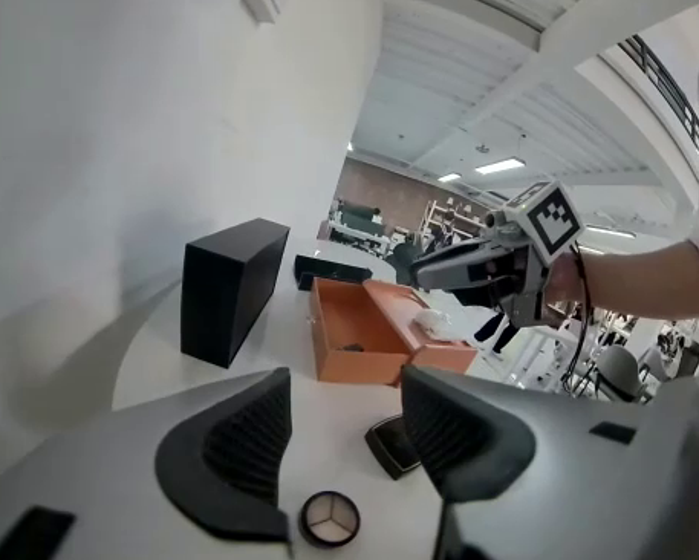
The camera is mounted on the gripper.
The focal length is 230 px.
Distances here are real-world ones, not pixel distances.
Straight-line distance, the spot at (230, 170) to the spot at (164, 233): 22 centimetres.
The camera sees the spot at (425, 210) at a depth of 399 centimetres.
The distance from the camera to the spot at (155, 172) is 26 centimetres.
